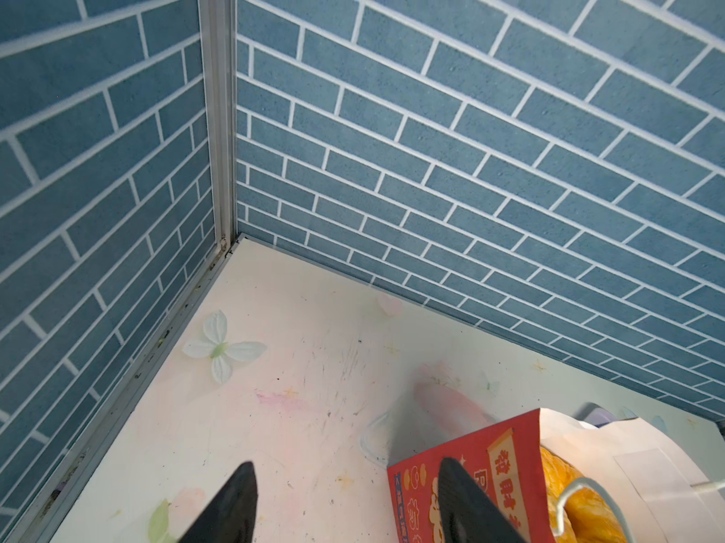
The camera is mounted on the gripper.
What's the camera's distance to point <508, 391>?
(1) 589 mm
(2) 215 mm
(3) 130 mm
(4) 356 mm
1
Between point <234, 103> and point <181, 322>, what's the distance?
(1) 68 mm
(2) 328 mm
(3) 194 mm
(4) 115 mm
2
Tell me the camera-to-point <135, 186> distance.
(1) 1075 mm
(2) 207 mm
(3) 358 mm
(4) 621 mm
3
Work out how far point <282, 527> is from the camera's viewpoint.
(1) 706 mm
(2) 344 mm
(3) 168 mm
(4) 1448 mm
2
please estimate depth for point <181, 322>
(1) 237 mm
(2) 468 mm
2
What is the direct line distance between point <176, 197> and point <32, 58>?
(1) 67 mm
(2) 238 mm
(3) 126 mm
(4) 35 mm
2
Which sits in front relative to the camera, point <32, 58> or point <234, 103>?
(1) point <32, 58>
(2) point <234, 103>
1
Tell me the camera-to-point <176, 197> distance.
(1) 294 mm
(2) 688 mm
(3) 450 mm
3
